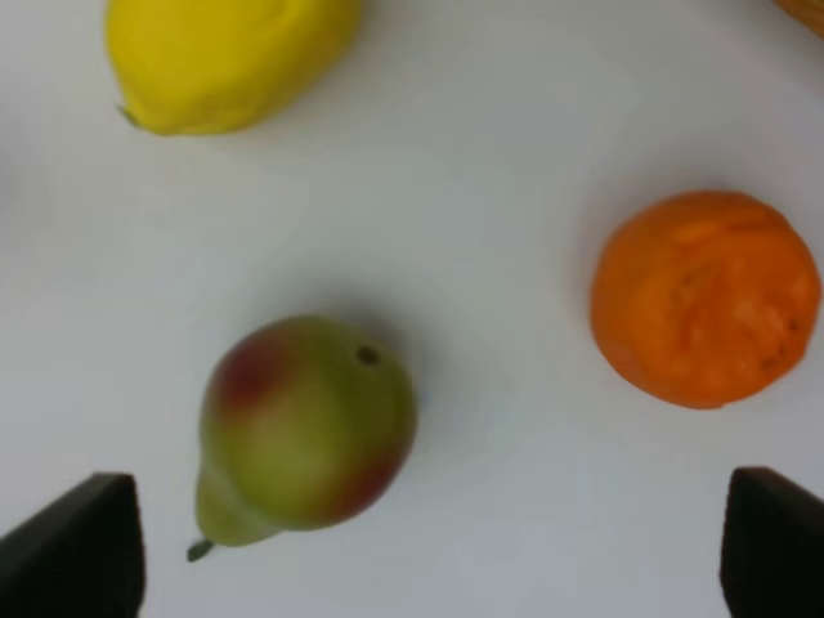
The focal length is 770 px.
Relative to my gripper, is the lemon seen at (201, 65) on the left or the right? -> left
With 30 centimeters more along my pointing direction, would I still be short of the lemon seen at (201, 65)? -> no
